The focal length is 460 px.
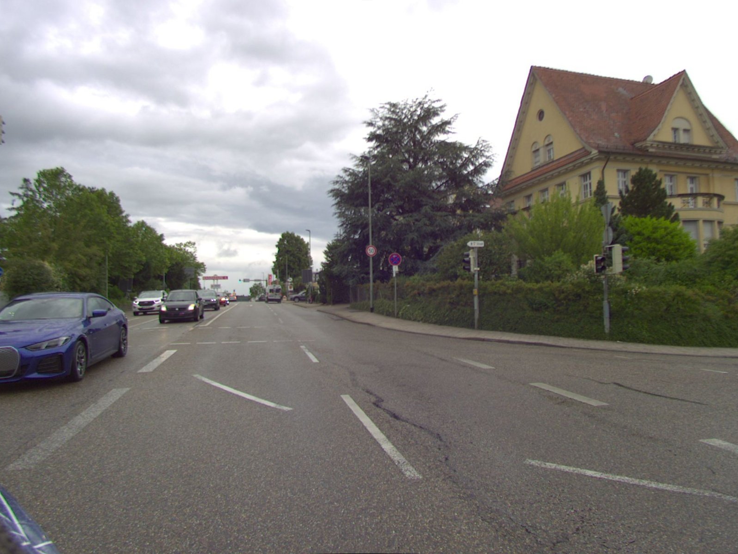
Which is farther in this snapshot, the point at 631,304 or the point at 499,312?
the point at 499,312

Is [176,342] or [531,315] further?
[531,315]

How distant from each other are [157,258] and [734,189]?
2504 inches

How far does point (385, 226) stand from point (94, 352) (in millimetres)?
22275

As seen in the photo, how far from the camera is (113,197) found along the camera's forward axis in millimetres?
47470

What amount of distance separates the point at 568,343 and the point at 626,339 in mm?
2637

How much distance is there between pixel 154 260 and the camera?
65198 millimetres

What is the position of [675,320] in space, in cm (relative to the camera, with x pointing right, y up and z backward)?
(968, -133, -1448)

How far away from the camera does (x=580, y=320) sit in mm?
15110

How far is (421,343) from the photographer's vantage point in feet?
41.2

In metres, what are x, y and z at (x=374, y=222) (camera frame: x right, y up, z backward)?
(0.36, 3.33, -28.87)

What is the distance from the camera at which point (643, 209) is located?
2492 centimetres

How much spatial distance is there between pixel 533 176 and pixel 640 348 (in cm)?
2262

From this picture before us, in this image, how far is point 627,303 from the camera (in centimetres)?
1474

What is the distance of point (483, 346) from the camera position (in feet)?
39.8

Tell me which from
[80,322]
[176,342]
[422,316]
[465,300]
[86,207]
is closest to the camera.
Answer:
[80,322]

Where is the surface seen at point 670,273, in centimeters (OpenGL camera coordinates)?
(1310, 12, -1993)

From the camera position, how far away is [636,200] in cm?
2518

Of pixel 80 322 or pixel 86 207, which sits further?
pixel 86 207

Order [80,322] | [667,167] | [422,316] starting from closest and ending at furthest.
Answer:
1. [80,322]
2. [422,316]
3. [667,167]

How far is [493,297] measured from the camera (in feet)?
55.1

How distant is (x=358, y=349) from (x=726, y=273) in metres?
17.2

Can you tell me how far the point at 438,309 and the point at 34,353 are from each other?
14.4 meters
